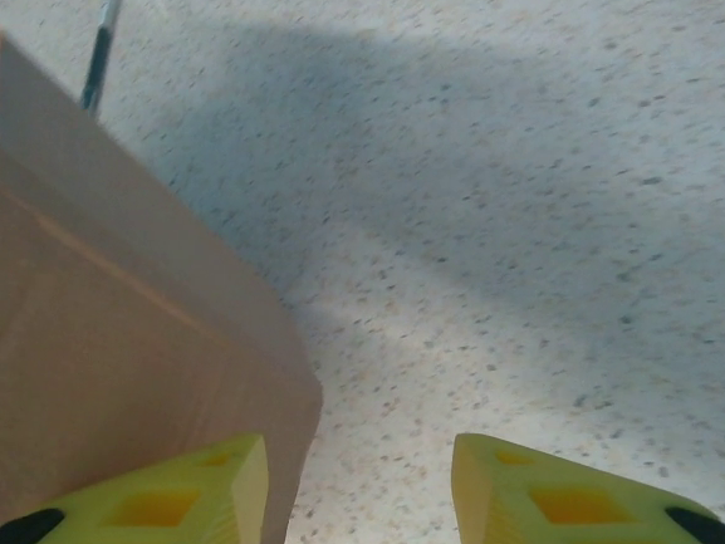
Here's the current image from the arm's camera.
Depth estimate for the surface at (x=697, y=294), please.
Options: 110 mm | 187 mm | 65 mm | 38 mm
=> 187 mm
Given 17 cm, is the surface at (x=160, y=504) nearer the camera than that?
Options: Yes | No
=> Yes
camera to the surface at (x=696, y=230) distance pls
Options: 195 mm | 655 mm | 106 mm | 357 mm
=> 195 mm
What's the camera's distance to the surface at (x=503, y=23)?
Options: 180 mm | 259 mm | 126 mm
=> 259 mm
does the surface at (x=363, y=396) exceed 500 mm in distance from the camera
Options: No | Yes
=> No
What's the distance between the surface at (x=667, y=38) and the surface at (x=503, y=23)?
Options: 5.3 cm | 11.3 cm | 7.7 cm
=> 7.7 cm
